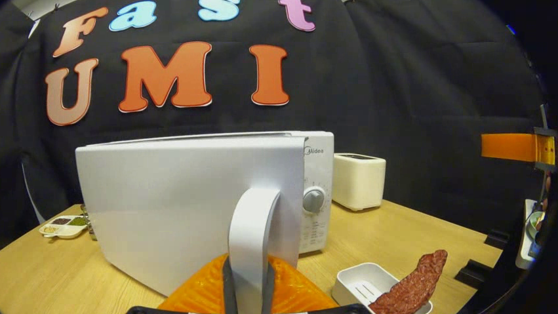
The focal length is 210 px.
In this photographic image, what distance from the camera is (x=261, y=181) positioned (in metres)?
0.131

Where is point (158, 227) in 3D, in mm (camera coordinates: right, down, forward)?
(-109, 74, 159)

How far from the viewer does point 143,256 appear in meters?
0.180

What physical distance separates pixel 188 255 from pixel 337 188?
1.810ft

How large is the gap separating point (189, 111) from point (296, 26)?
68.2 centimetres

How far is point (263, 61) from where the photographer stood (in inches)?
30.86

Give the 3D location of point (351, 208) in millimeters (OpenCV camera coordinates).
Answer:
(219, 166, 577)

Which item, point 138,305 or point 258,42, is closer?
point 138,305

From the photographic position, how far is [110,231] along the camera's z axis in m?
0.198

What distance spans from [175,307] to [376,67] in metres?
1.072

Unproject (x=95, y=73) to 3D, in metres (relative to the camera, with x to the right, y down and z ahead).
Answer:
(-0.722, -0.415, 0.544)

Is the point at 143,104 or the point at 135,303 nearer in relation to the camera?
the point at 135,303

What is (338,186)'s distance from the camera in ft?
2.067

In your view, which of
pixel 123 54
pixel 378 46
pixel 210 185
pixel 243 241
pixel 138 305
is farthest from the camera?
pixel 378 46

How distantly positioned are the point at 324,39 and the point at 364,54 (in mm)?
211

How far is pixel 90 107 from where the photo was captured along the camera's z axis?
0.567 m

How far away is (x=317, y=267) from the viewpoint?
0.319 metres

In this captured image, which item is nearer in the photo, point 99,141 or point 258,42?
point 99,141

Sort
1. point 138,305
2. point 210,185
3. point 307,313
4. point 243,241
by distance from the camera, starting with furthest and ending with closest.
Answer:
point 138,305
point 210,185
point 243,241
point 307,313

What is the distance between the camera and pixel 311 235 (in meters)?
0.341

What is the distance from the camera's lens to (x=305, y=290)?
3.52 inches

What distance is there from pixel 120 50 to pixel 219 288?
3.183ft

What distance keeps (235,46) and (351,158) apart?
0.663 m
